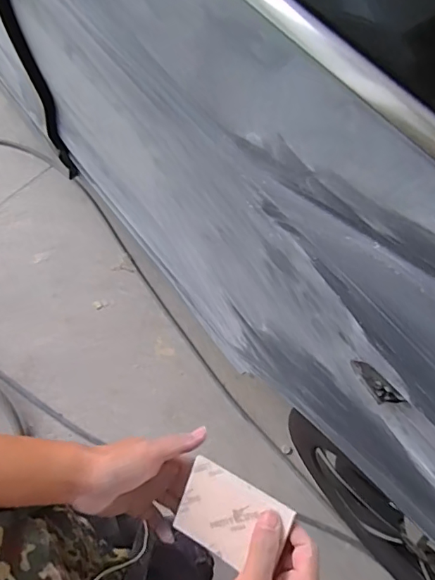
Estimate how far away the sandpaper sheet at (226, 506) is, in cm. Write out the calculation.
Edge pixels: (185, 486), (283, 544)
True span ≈ 10.5 cm
Span in pixels = √((283 − 185)² + (544 − 486)²) = 114 px
Focal length ≈ 480 px
Distance from the camera = focal length × true span / span in pixels = 480 × 10.5 / 114 = 44.2 cm
